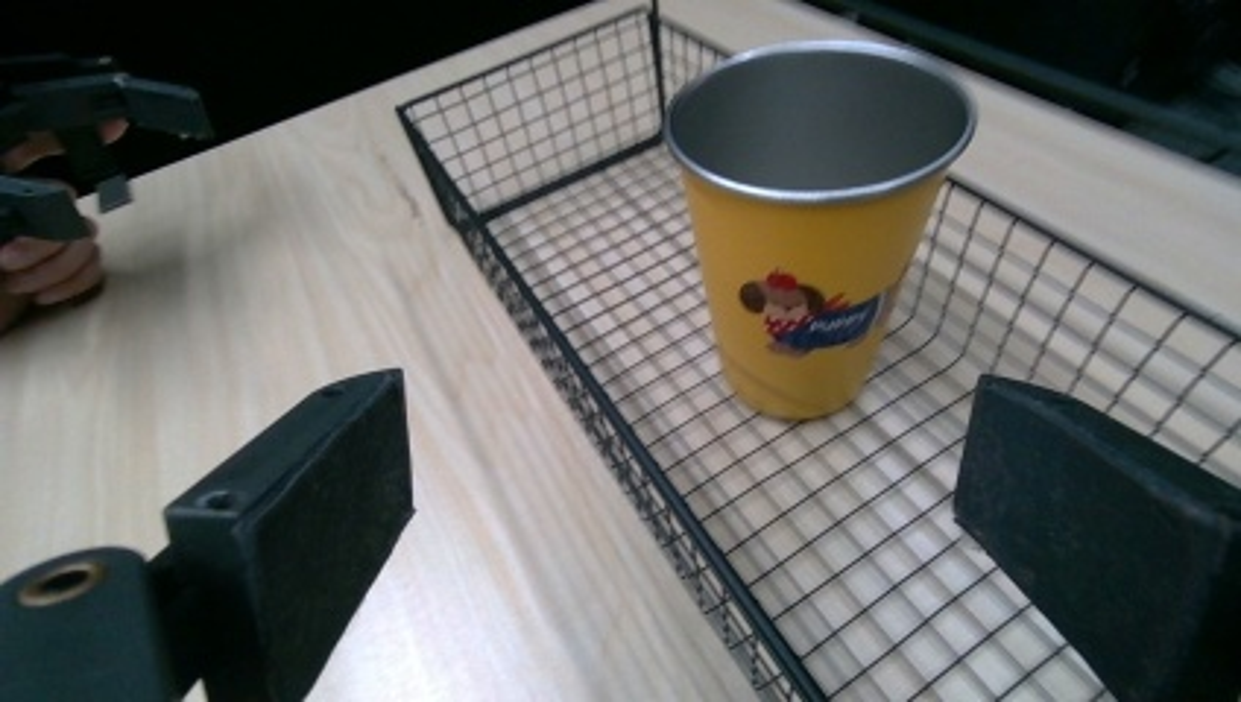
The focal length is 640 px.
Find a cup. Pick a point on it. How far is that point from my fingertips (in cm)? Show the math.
Where the fingertips would meet: pixel (669, 388), depth ≈ 11.2 cm
Cup: pixel (812, 220), depth ≈ 16.1 cm
Forward = object depth - fingertip depth = 16.1 - 11.2 = 4.9 cm
Right of the fingertips ≈ 4.0 cm
Down from the fingertips ≈ -3.9 cm
Straight-line distance = sqrt(forward^2 + right^2 + down^2) = sqrt(4.9^2 + 4.0^2 + (-3.9)^2) = 7.4 cm
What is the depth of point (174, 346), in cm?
33.3
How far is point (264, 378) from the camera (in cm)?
30.9
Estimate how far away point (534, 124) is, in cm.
43.1
